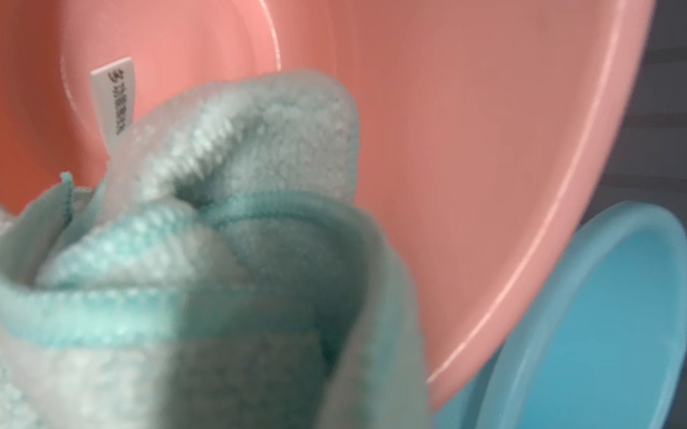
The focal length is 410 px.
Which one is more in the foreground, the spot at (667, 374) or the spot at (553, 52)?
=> That's the spot at (553, 52).
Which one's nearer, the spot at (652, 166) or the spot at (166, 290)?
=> The closer one is the spot at (166, 290).
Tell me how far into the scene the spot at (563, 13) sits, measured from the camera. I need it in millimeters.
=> That's 116mm.
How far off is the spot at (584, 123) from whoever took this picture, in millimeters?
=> 115mm from the camera.
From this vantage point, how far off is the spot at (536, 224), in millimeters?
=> It's roughly 115mm from the lens.
